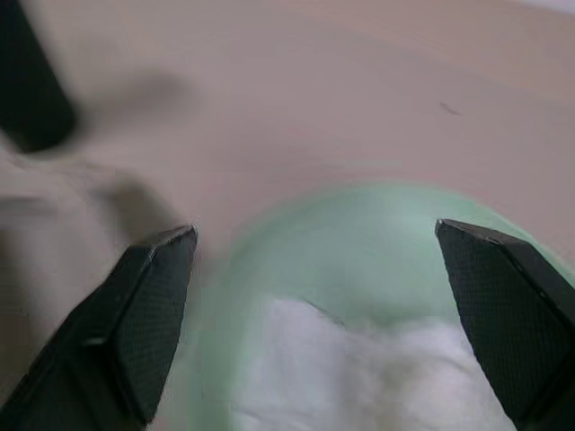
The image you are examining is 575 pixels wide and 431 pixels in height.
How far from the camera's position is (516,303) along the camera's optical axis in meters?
0.068

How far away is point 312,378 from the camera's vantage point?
0.525 feet

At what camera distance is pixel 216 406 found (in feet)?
0.502

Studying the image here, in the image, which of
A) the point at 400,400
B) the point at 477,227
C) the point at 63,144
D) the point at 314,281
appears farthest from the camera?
the point at 63,144

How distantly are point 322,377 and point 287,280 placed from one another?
51 mm

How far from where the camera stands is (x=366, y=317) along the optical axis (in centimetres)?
17.9

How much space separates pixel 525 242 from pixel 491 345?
0.078ft

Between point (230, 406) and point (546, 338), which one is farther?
point (230, 406)

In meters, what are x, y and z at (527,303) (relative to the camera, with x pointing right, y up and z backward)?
(0.046, -0.016, -0.065)

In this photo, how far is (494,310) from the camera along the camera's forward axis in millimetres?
75

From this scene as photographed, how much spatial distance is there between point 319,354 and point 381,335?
0.032 m

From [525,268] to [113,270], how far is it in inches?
3.14

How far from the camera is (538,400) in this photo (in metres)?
0.064

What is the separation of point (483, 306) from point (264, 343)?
114 millimetres

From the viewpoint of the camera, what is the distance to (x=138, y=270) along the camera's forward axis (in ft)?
0.222

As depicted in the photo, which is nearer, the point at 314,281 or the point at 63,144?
the point at 314,281

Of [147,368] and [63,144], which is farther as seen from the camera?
[63,144]

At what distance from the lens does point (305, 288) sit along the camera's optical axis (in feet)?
0.616

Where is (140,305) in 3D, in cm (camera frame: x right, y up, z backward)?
(-2.6, -1.7, -6.5)

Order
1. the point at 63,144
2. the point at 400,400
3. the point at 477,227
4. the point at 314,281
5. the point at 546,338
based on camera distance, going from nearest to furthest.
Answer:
the point at 546,338
the point at 477,227
the point at 400,400
the point at 314,281
the point at 63,144

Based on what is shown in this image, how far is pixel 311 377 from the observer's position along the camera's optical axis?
0.160 metres

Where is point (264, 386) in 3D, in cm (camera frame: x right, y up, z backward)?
(-0.8, -7.8, -16.0)

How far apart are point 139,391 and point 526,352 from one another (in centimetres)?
7.3
